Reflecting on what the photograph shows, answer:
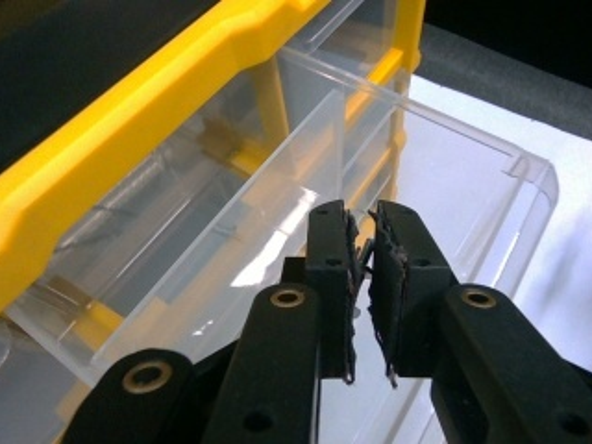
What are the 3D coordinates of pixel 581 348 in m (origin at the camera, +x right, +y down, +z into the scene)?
(0.263, 0.117, 0.351)

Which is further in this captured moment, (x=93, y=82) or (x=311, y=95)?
(x=311, y=95)

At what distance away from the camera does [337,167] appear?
0.578 feet

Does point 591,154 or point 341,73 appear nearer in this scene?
point 341,73

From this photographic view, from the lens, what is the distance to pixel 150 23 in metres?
0.131

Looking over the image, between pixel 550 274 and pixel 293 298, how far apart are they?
1.343 feet

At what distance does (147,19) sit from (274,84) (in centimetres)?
5.3

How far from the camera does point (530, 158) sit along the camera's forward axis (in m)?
0.115

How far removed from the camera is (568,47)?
1.160 metres

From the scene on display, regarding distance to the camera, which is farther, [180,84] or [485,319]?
[180,84]

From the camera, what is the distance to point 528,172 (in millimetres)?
113

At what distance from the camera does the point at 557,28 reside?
1.143m

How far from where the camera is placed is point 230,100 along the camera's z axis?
0.643 feet

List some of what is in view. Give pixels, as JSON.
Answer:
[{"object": "clear drawer", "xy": [448, 185]}]

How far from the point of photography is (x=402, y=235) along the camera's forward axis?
0.085m

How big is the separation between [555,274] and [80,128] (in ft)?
1.413

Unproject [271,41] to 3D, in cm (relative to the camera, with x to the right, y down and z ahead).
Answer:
(-0.8, -6.1, 13.6)

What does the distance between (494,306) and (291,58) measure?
0.116 meters
